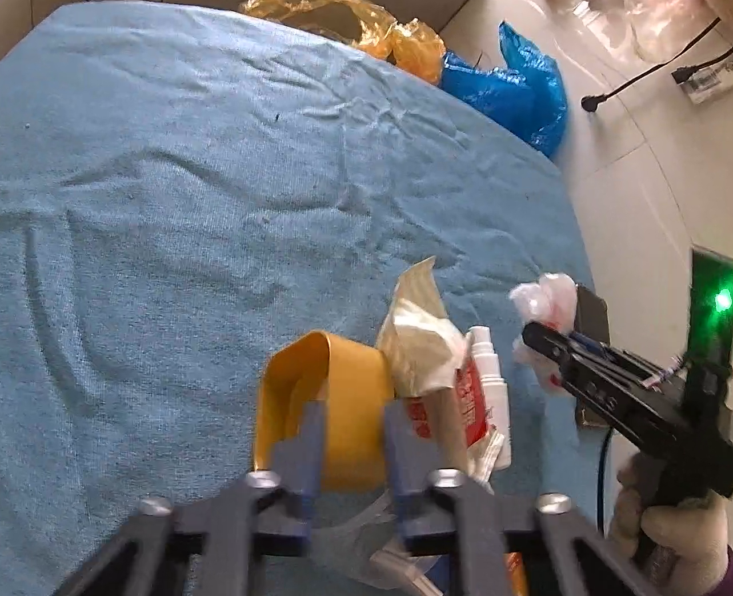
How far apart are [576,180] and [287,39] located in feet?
1.81

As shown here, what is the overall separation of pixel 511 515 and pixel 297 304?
153 millimetres

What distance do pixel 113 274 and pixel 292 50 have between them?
0.849ft

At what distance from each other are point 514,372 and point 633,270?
1.201ft

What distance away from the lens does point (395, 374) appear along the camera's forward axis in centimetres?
14.3

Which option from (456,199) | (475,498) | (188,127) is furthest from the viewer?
(456,199)

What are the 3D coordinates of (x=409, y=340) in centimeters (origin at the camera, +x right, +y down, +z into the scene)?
(1.8, 1.8, 14.5)

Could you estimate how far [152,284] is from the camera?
0.16 meters

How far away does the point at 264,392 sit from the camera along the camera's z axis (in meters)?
0.16

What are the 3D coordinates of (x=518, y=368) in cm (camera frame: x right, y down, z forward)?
(12.6, 5.7, 26.6)

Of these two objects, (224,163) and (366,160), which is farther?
(366,160)

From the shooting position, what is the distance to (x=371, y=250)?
0.752ft

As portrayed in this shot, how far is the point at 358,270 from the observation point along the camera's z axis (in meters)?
0.22

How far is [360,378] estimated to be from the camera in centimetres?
12.8

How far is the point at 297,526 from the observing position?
0.07m

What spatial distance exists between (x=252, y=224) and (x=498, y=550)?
19.3cm

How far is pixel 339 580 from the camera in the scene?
148mm

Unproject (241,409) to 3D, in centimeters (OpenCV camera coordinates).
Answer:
(-6.2, 5.4, 15.9)

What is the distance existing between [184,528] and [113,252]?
15.0 cm

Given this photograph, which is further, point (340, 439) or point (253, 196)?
point (253, 196)

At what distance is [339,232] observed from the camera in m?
0.22

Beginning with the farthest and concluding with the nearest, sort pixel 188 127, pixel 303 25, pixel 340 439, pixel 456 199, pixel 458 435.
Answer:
pixel 303 25 → pixel 456 199 → pixel 188 127 → pixel 458 435 → pixel 340 439

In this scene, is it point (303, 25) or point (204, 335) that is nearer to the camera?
point (204, 335)
